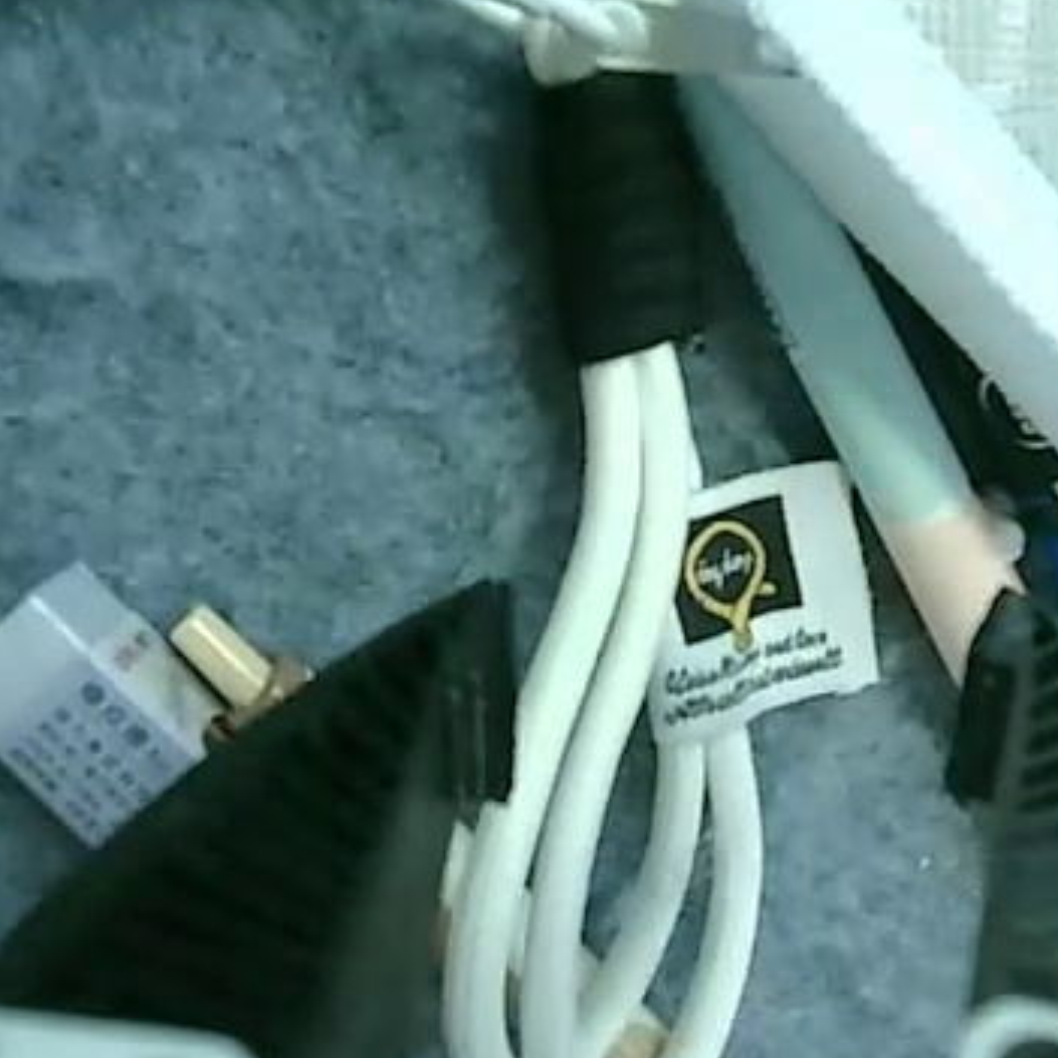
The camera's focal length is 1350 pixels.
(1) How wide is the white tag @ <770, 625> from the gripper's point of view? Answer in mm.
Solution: About 23 millimetres.
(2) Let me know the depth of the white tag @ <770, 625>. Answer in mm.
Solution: About 152 millimetres.
